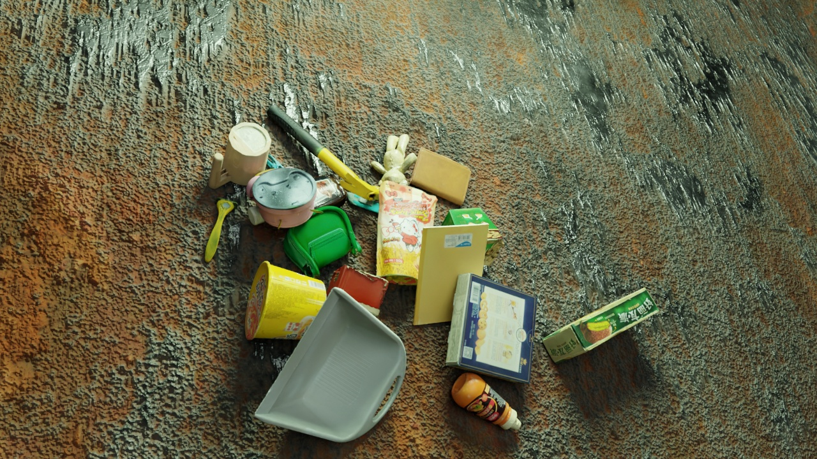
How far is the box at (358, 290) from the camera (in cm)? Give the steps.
Edge pixels: (330, 279), (383, 298)
Real size ≈ 10.2 cm
Size in the image = √((383 - 330)² + (298 - 279)²) = 56 px
Focal length ≈ 590 px
Distance from the camera = focal length · real size / size in the image = 590 · 10.2 / 56 = 107.5 cm
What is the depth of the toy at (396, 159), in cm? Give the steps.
Edge pixels: (403, 133), (403, 185)
Real size ≈ 11.4 cm
Size in the image = 185 - 133 = 52 px
Distance from the camera = focal length · real size / size in the image = 590 · 11.4 / 52 = 129.3 cm
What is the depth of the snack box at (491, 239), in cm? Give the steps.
Edge pixels: (449, 210), (497, 255)
Real size ≈ 14.0 cm
Size in the image = √((497 - 449)² + (255 - 210)²) = 66 px
Distance from the camera = focal length · real size / size in the image = 590 · 14.0 / 66 = 125.2 cm
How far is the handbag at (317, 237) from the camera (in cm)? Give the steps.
Edge pixels: (288, 258), (350, 221)
Real size ≈ 13.9 cm
Size in the image = √((350 - 288)² + (258 - 221)²) = 72 px
Distance from the camera = focal length · real size / size in the image = 590 · 13.9 / 72 = 113.9 cm
